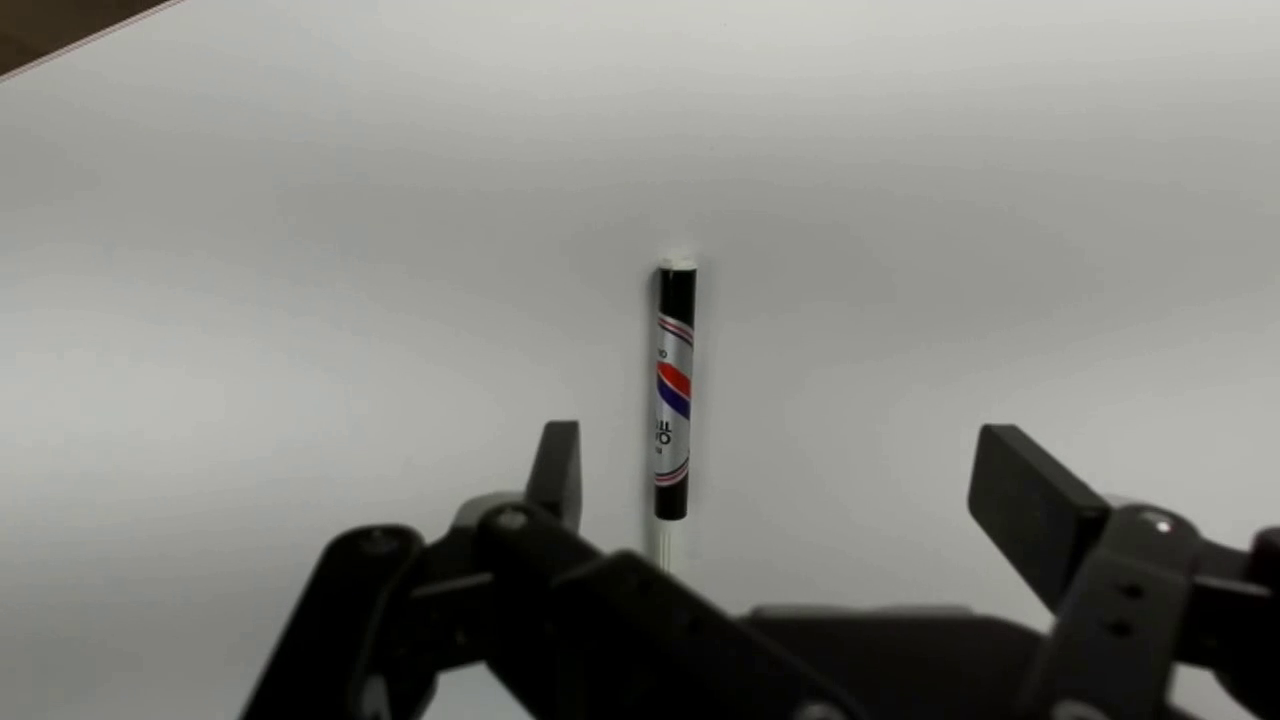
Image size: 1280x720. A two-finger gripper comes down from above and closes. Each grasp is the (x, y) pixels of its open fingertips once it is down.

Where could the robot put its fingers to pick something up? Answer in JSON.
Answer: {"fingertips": [[629, 395], [715, 398]]}

